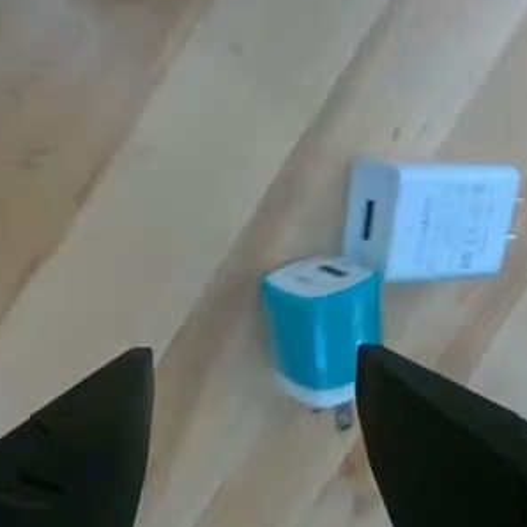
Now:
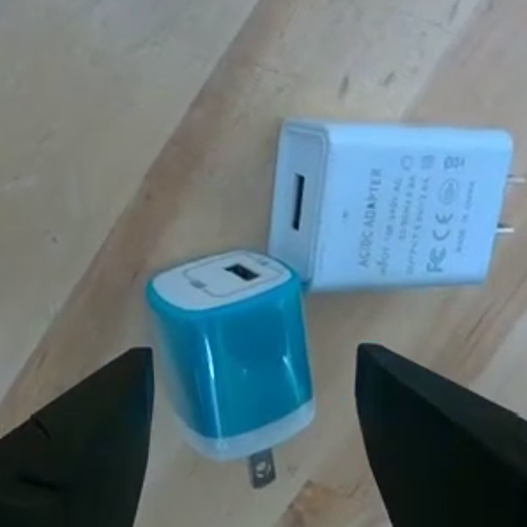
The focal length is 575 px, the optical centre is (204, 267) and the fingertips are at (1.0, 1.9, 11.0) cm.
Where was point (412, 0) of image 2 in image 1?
[441, 72]
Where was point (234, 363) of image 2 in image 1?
[334, 334]
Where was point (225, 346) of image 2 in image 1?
[329, 322]
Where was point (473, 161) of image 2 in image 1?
[491, 188]
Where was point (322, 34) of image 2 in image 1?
[382, 98]
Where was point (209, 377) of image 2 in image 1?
[313, 345]
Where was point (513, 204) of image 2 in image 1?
[516, 217]
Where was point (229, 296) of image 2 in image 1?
[329, 288]
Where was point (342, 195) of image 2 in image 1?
[406, 215]
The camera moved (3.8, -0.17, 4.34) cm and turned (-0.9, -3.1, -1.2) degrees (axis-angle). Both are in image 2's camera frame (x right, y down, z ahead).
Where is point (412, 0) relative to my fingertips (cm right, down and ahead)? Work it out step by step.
Same point in image 1: (441, 72)
Lens distortion: small
With the camera's turn undone = (441, 72) rotated by (0.9, 3.1, 1.2) degrees = (484, 62)
Disparity in x = 484 - 412 = 72 px
Pixels from centre = 484 - 204 = 280 px
Depth = (focal length * move right - pixels from centre * move ahead) / disparity = (575 * 3.8 - 280 * 4.34) / 72 = (2185 - 1215.2) / 72 = 969.8 / 72 = 13.5 cm
Right of the camera = (x - centre x) * depth / focal length = (412 - 204) * 13.5 / 575 = 4.9 cm
Down from the camera = (y - centre y) * depth / focal length = (0 - 267) * 13.5 / 575 = -6.3 cm
From the fingertips = (right, down, depth) - fingertips = (4.9, -6.3, 13.5) - (1.0, 1.9, 11.0) = (3.9, -8.2, 2.5) cm
Would closing now pinch that exact spot? no
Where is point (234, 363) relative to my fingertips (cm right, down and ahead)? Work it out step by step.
Same point in image 1: (334, 334)
Lens distortion: small
With the camera's turn undone = (334, 334) rotated by (0.9, 3.1, 1.2) degrees = (366, 329)
Disparity in x = 366 - 234 = 132 px
Pixels from centre = 366 - 204 = 162 px
Depth = (focal length * move right - pixels from centre * move ahead) / disparity = (575 * 3.8 - 162 * 4.34) / 132 = (2185 - 703.08) / 132 = 1481.92 / 132 = 11.2 cm
Right of the camera = (x - centre x) * depth / focal length = (234 - 204) * 11.2 / 575 = 0.6 cm
Down from the camera = (y - centre y) * depth / focal length = (363 - 267) * 11.2 / 575 = 1.9 cm
From the fingertips = (right, down, depth) - fingertips = (0.6, 1.9, 11.2) - (1.0, 1.9, 11.0) = (-0.4, 0.0, 0.2) cm
Would closing now pinch that exact spot? yes
